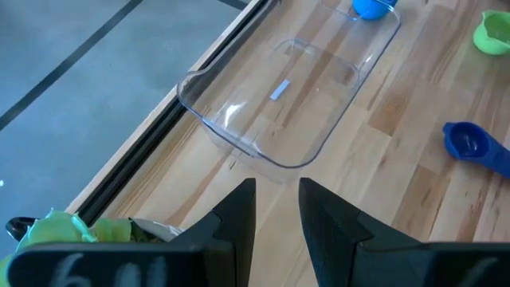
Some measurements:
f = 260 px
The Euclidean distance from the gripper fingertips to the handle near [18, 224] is 36.6 cm.
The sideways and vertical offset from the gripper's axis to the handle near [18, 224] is 29.8 cm to the left and 14.0 cm down.
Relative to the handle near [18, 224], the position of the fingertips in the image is higher.
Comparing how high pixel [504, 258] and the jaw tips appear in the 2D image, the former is lower.
